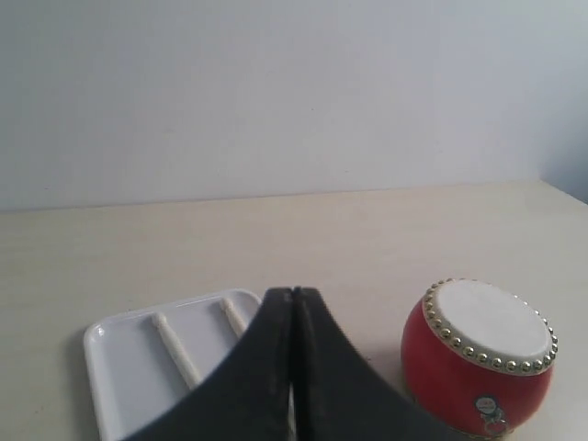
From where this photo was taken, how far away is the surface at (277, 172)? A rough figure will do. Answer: 31 inches.
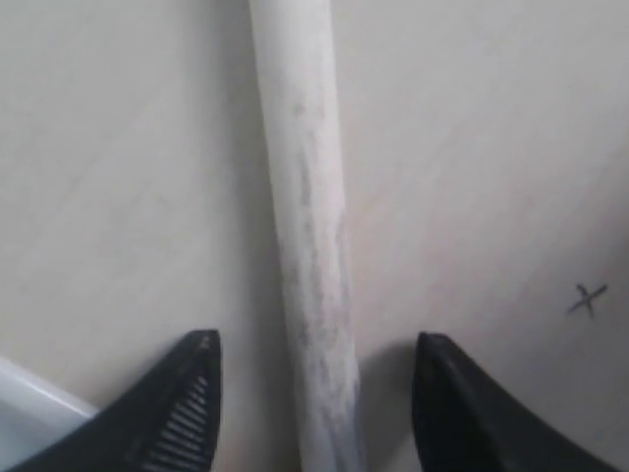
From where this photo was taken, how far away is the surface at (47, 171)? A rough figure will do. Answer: 4 inches.
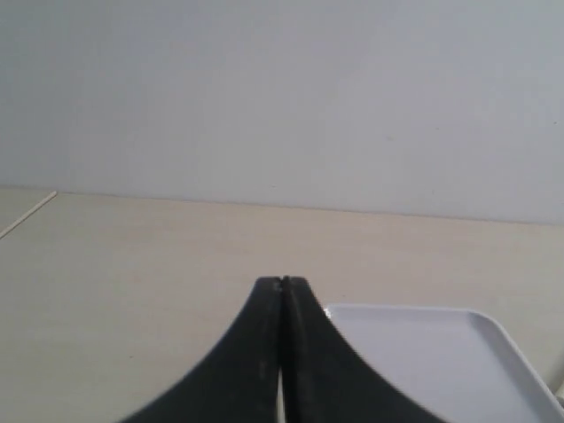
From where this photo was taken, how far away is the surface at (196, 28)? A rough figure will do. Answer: 22 inches.
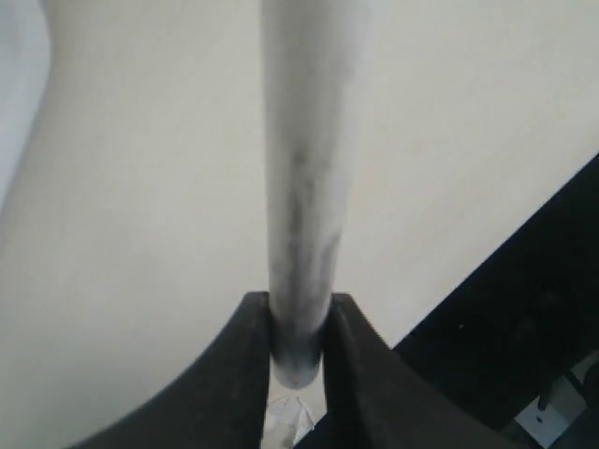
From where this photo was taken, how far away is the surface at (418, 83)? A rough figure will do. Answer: 6 inches.
